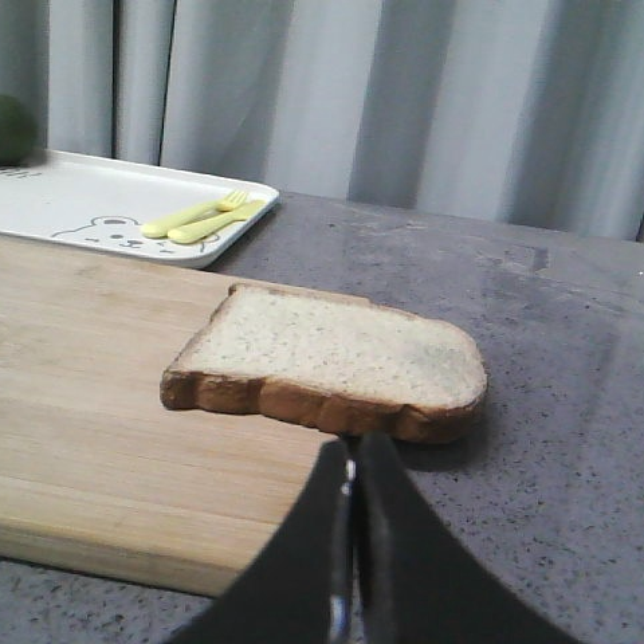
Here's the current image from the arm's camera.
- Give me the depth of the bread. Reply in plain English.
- I'd estimate 30.2 centimeters.
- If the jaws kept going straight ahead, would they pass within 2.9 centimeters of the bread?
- No.
